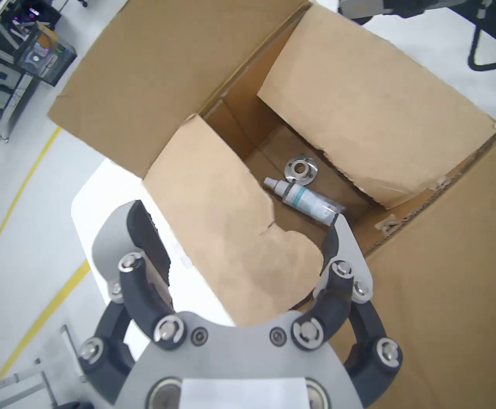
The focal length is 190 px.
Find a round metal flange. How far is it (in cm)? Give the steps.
Pixel: (300, 169)
Opposite edges: (285, 166), (317, 174)
Size in pixels = sqrt((317 - 285)**2 + (174 - 166)**2) = 33 px
True size ~ 5.5 cm
Depth = focal length * true size / size in pixels = 190 * 5.5 / 33 = 31.7 cm
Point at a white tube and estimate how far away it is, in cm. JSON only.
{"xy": [305, 199], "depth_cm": 29.2}
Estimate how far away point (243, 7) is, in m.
0.189
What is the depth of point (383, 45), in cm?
16.7
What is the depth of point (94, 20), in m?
1.836
